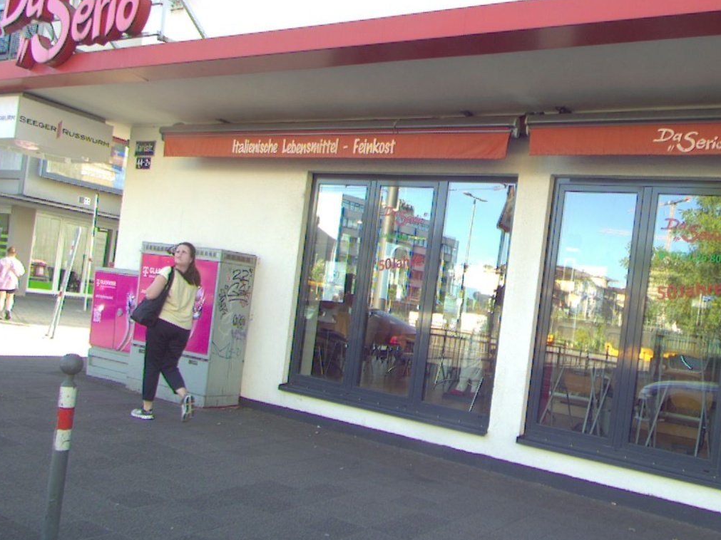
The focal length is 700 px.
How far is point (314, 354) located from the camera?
813 cm

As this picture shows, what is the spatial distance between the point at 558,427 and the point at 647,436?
53.5 inches

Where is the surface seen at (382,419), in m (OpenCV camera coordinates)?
(0.24, 1.48, 7.18)

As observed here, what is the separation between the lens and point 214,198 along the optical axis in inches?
361

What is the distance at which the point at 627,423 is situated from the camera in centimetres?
564

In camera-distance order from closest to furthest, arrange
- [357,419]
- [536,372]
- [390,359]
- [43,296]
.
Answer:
[536,372]
[357,419]
[390,359]
[43,296]

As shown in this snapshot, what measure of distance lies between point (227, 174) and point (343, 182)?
1.85 m

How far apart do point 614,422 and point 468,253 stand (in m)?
7.39

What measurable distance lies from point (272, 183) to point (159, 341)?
231 centimetres

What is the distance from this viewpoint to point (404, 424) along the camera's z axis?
277 inches

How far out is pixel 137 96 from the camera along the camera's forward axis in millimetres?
8630

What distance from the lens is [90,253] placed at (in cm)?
2908

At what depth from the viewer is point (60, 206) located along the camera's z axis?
85.5 feet

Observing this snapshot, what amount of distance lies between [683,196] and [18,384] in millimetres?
7521

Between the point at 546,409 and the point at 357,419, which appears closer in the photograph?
the point at 546,409

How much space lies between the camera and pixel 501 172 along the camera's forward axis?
260 inches

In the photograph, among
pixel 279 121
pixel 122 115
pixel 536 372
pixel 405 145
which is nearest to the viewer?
pixel 536 372

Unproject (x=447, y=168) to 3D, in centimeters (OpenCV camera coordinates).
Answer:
(88, -97, 700)

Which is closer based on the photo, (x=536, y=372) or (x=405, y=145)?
(x=536, y=372)

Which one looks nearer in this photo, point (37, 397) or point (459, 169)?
point (459, 169)

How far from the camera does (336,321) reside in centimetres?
948

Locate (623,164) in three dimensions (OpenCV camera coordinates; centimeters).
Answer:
(226, -89, 586)

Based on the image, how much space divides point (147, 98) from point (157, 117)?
918 mm
